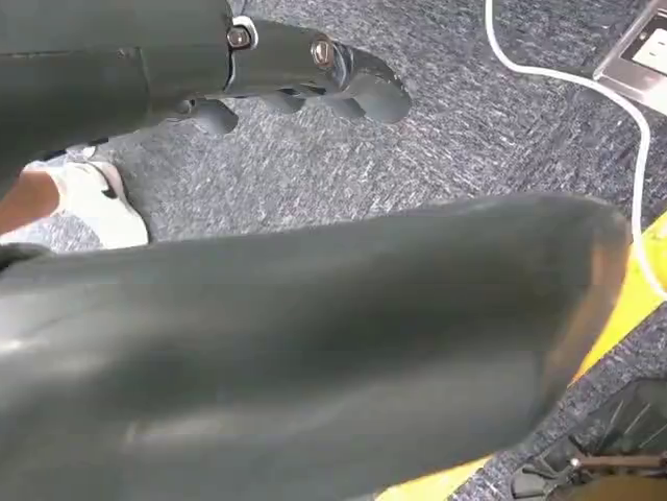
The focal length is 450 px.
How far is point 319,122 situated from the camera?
0.755 m

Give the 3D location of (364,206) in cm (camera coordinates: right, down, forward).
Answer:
(4.4, -6.7, 69.4)

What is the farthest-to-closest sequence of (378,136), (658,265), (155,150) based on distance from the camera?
(155,150) → (378,136) → (658,265)

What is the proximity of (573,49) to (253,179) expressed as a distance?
511 mm

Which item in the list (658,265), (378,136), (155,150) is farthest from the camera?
(155,150)

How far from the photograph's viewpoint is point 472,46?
62.3 centimetres

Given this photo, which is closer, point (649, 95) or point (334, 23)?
point (649, 95)

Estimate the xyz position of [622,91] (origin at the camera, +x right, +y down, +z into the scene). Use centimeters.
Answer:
(31.0, -17.1, 51.7)

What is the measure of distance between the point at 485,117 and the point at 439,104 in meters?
0.069

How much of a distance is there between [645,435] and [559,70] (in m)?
0.404

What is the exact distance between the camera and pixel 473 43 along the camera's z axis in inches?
24.50

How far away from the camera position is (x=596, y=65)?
536 mm

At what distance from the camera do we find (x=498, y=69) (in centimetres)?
60.0

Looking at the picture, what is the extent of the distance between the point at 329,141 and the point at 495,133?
0.258 metres

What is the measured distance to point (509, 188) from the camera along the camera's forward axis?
580 mm

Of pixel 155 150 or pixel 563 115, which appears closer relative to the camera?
pixel 563 115

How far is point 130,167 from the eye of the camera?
1.026 m

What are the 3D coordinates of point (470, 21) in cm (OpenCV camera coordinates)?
(18.2, -30.8, 62.6)

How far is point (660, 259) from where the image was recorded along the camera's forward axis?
0.482 m

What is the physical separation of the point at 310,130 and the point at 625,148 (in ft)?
1.450

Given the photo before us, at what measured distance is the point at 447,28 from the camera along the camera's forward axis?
644 mm

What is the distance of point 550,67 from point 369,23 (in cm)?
29.0

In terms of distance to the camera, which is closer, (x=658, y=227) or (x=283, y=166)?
(x=658, y=227)
